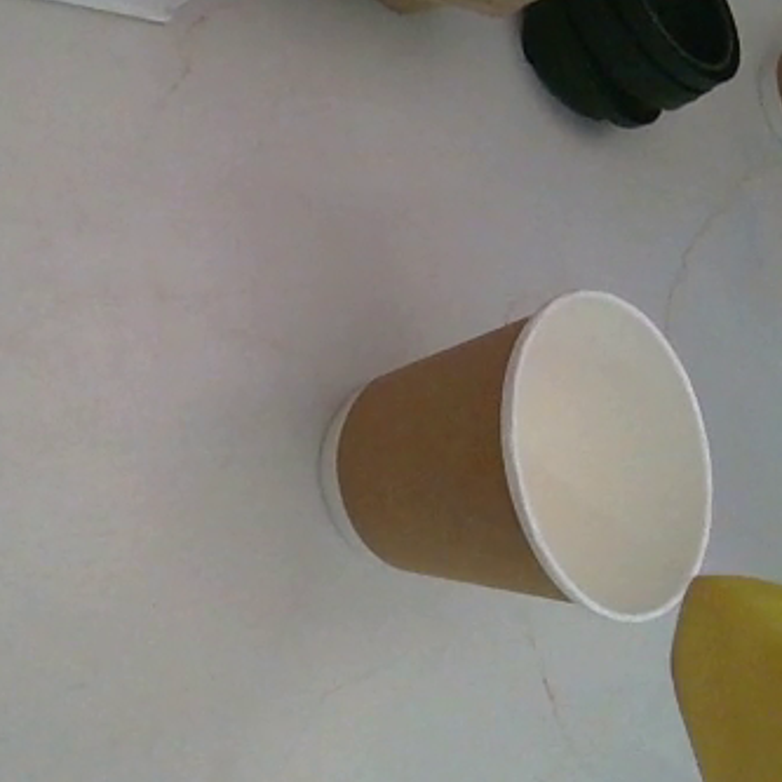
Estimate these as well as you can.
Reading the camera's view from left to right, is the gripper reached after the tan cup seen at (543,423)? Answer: no
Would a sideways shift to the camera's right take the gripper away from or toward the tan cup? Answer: toward
